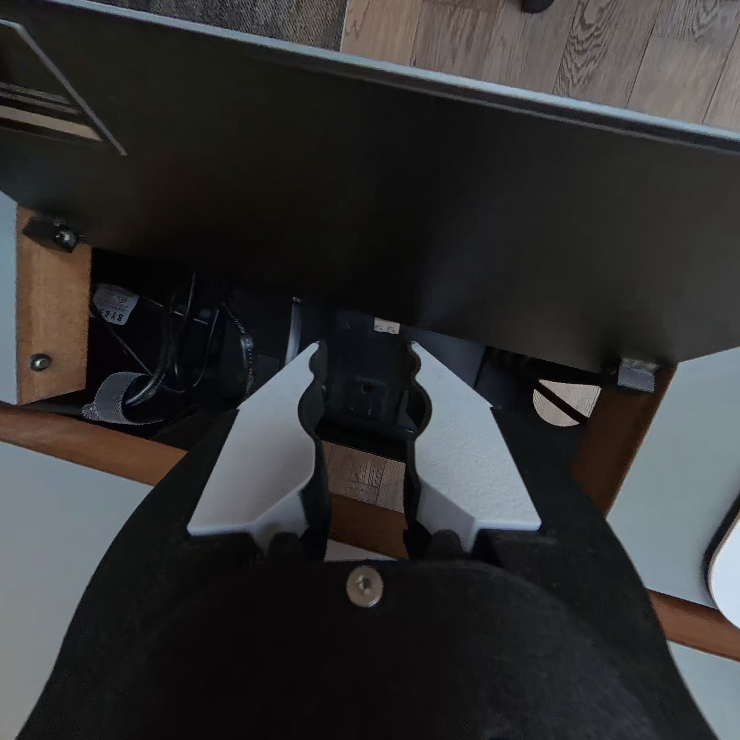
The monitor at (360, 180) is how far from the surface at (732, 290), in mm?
about 88 mm
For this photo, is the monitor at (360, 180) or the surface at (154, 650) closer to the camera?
the surface at (154, 650)
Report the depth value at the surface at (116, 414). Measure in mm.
about 149 mm
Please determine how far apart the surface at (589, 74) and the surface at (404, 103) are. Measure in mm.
about 1001 mm
